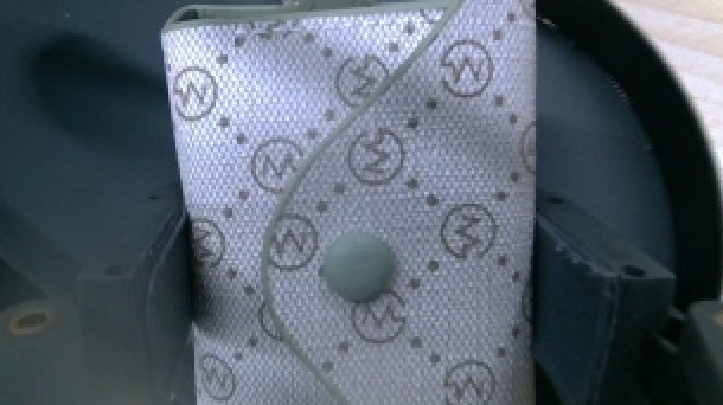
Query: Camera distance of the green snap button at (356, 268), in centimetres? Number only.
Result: 7.8
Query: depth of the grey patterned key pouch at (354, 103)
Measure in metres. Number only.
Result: 0.077
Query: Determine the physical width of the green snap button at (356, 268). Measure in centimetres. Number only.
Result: 1.0
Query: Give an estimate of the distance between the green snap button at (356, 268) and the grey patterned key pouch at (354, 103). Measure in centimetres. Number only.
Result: 2.5
